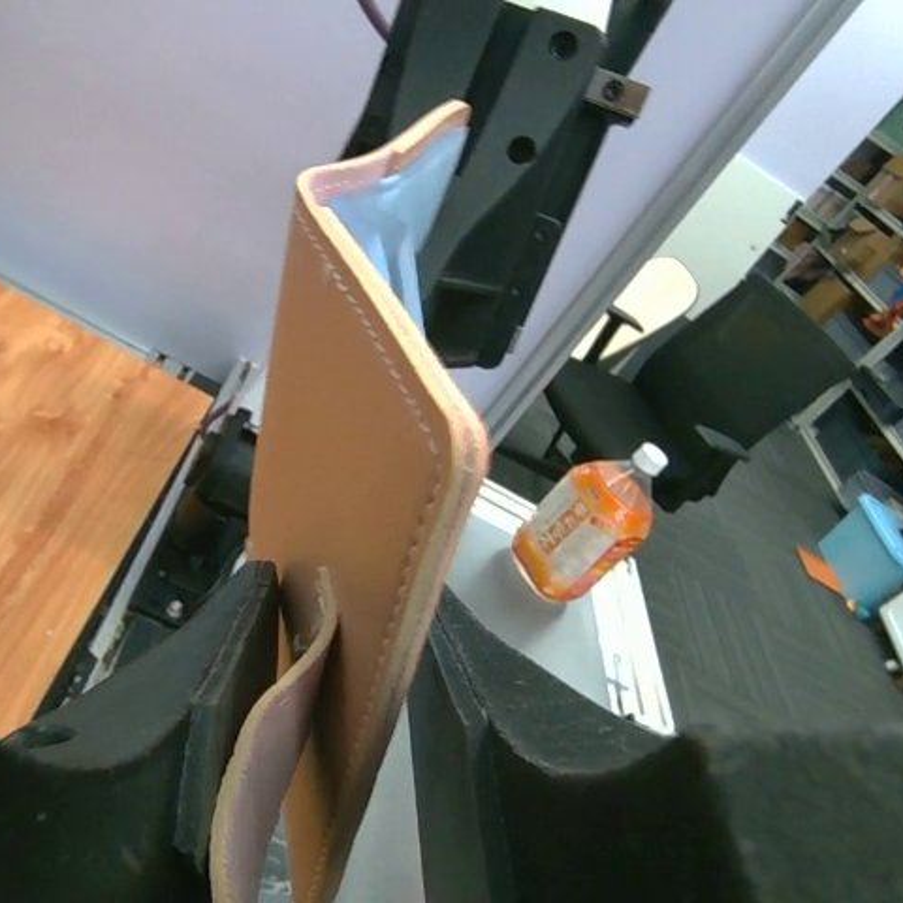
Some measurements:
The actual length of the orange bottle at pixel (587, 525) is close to 200mm.
